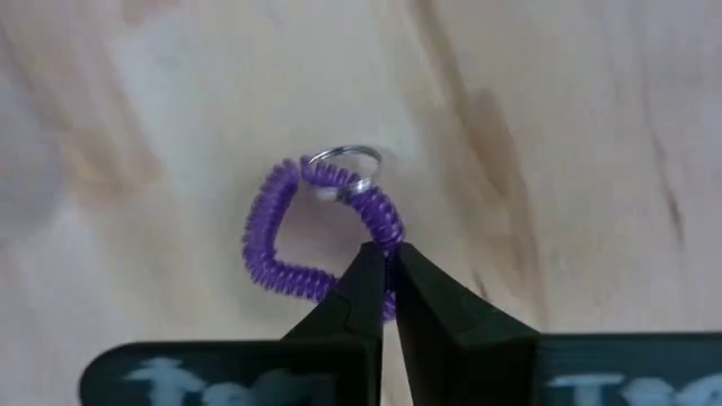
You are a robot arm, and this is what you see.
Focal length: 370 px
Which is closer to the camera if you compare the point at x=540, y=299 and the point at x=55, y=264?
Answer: the point at x=540, y=299
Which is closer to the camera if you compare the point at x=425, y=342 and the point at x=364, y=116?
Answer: the point at x=425, y=342
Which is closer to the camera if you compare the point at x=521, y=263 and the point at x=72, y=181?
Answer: the point at x=521, y=263
